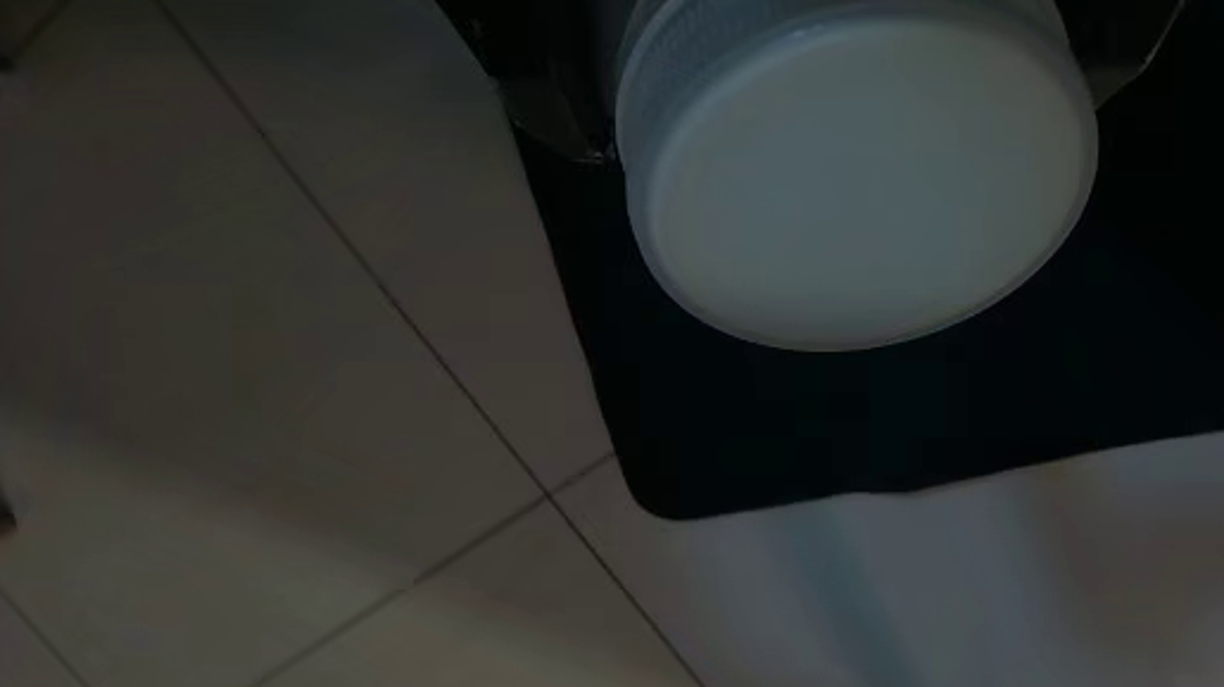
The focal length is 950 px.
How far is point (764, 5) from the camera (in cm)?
6.0
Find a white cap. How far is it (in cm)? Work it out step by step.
Location: (856, 129)
Opposite edges: (624, 154), (1077, 69)
Apparent span = √((1077 - 624)² + (154 - 69)²) = 461 px
Actual span ≈ 3.1 cm
Distance = focal length · actual span / apparent span = 950 · 3.1 / 461 = 6.4 cm
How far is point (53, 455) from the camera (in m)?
0.880
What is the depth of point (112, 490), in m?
0.878
